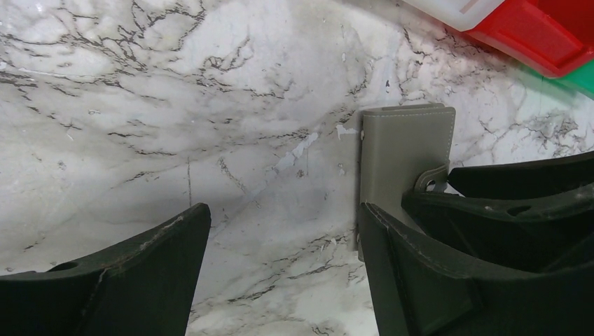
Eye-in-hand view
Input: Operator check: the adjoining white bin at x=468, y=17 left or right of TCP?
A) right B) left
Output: A
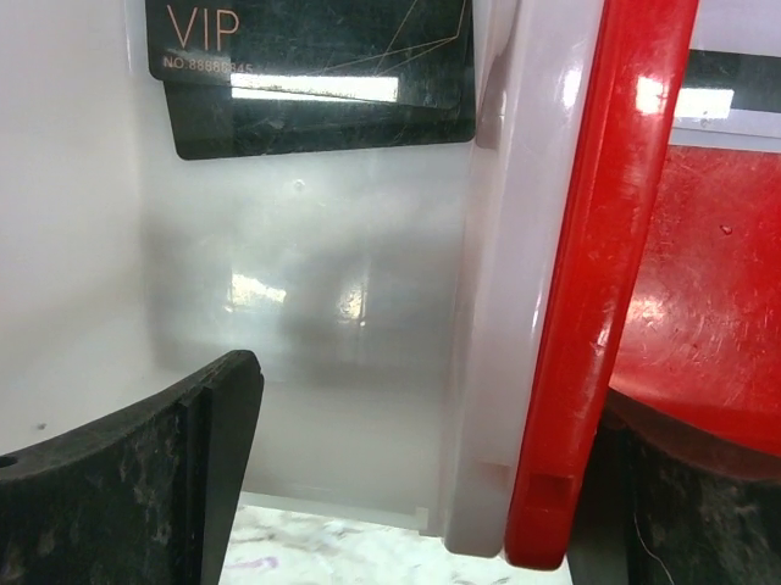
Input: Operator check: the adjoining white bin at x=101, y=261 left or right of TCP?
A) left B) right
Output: A
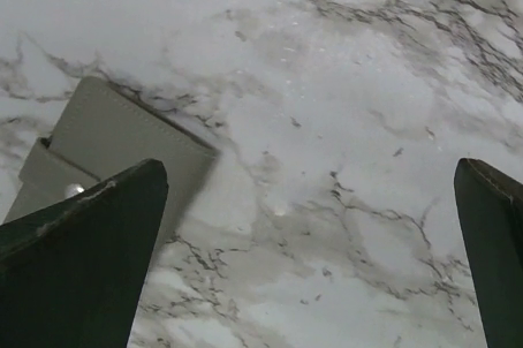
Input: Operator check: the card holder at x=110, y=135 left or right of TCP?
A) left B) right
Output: A
